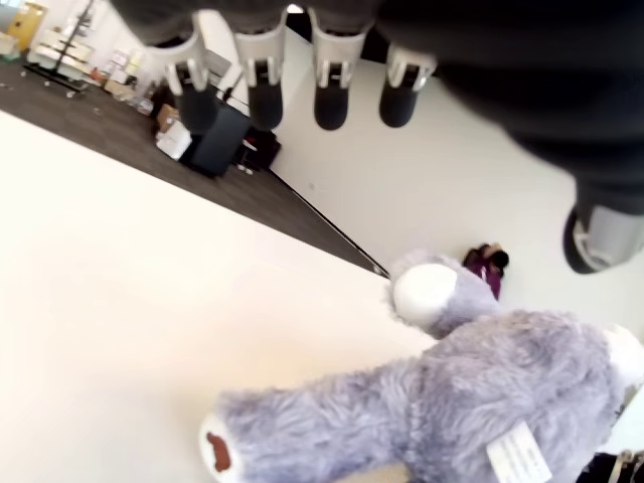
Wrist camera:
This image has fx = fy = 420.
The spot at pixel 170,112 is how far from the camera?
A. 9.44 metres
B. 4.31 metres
B. 4.31 metres
